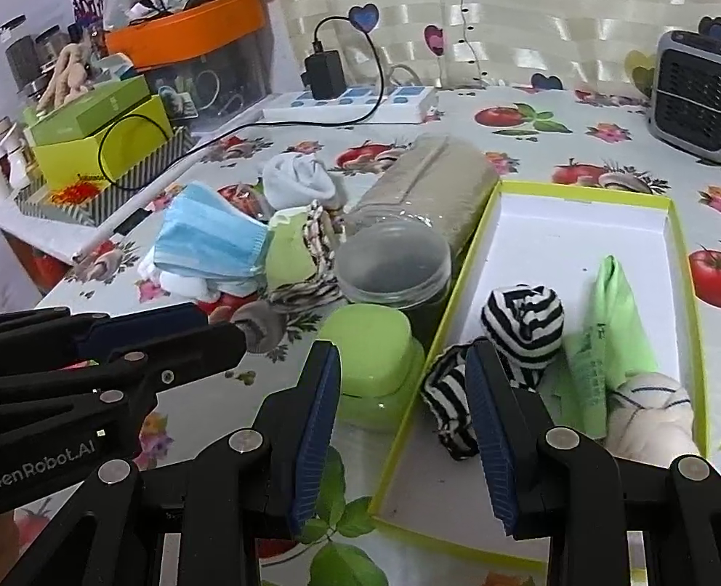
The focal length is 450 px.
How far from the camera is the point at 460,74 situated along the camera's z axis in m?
0.60

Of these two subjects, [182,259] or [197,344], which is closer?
[197,344]

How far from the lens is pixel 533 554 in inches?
6.98

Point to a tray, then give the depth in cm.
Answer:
[677, 264], 25.7 cm

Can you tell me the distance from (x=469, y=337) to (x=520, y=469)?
0.676 feet

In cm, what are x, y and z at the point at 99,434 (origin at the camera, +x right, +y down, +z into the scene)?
(-6.9, 3.9, 10.0)

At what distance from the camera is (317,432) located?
93 millimetres

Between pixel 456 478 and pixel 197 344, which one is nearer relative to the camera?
pixel 197 344

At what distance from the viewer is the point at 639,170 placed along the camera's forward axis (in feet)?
1.24

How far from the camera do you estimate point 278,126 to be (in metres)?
0.63

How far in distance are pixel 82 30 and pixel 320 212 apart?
3.600ft

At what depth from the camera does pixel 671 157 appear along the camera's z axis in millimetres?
385

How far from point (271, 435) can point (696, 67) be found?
19.47 inches

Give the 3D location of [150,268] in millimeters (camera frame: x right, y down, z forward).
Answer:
(-190, -18, 374)

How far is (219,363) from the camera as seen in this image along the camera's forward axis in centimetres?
16.2

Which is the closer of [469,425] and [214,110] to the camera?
[469,425]

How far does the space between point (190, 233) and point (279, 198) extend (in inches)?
4.52

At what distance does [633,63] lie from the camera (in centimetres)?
45.8
